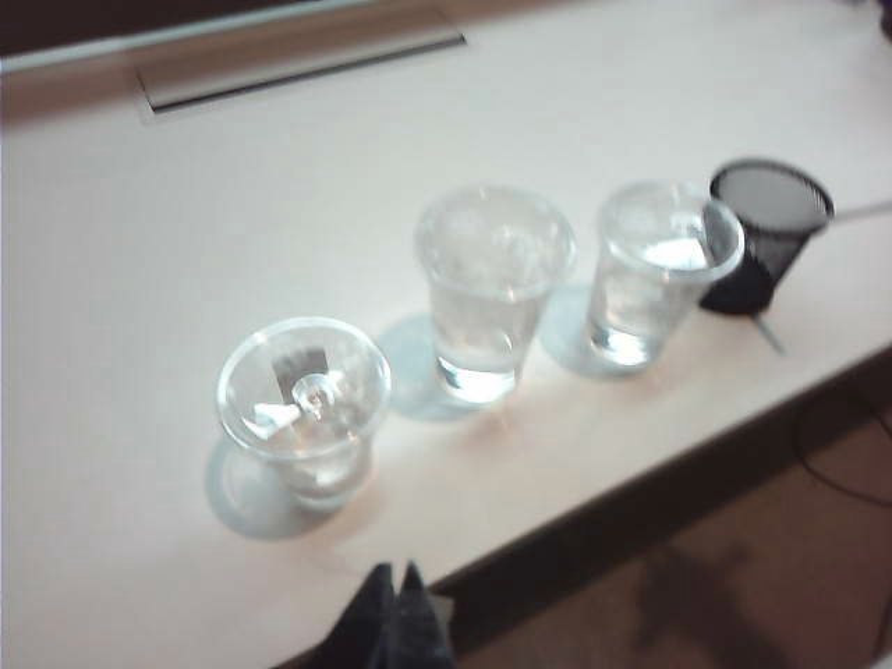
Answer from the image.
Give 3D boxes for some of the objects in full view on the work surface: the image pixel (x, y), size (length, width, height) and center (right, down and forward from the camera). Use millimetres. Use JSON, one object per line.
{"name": "clear plastic cup", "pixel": [307, 397], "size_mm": [91, 87, 108], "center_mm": [-81, 59, 398]}
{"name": "clear plastic cup", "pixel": [491, 258], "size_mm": [91, 84, 147], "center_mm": [28, -12, 432]}
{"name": "clear plastic cup", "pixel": [662, 245], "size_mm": [91, 84, 123], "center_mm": [148, -32, 467]}

